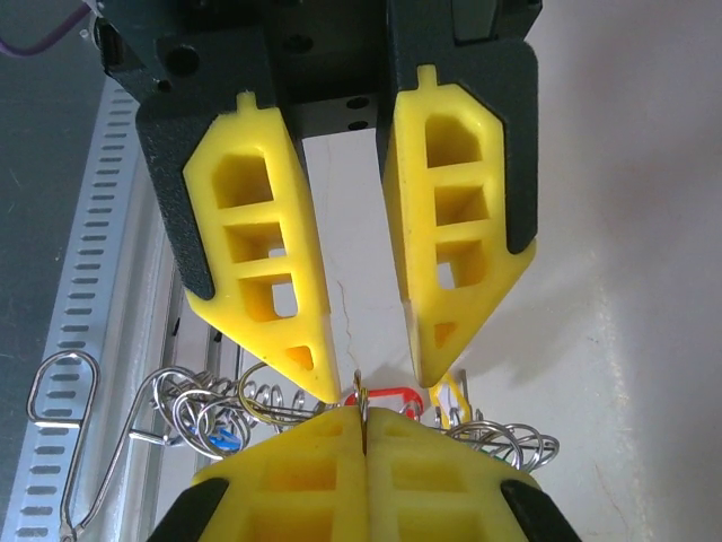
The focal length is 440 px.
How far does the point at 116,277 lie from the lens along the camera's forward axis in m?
0.31

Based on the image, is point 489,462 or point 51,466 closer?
point 489,462

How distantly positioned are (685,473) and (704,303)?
10.9 centimetres

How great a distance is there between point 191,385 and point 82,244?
0.445 ft

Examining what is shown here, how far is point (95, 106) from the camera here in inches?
13.98

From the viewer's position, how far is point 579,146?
33.0 centimetres

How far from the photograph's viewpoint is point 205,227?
0.280 ft

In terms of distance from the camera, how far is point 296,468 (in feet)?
0.24

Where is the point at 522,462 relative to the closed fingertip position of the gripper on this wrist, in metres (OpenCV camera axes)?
(0.092, 0.075, 0.156)

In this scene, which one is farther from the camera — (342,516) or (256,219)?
(256,219)

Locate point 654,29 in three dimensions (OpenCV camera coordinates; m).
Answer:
(0.246, -0.200, 0.364)

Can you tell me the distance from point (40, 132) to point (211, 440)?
0.922ft

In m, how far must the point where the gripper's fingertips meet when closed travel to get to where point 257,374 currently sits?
0.20

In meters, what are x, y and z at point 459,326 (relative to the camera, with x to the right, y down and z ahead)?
(0.021, 0.012, 0.092)

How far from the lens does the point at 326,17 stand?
8.5 centimetres

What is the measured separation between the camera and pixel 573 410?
0.27 meters

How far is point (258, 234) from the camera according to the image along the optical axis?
92mm

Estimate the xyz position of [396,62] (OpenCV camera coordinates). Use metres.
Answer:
(0.007, -0.038, 0.081)

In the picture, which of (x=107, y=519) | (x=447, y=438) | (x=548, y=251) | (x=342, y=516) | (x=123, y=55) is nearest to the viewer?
(x=342, y=516)

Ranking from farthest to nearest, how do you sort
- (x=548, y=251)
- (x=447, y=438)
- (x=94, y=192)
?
(x=94, y=192) → (x=548, y=251) → (x=447, y=438)

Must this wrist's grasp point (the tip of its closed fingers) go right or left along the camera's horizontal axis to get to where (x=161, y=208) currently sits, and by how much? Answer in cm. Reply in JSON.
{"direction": "left", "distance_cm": 3.9}

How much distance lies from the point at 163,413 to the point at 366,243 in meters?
0.17

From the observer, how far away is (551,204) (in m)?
0.32

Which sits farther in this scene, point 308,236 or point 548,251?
point 548,251

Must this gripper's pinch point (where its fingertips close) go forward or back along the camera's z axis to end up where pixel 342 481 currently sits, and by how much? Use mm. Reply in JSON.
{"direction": "back", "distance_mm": 31}

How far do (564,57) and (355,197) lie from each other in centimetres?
21.2
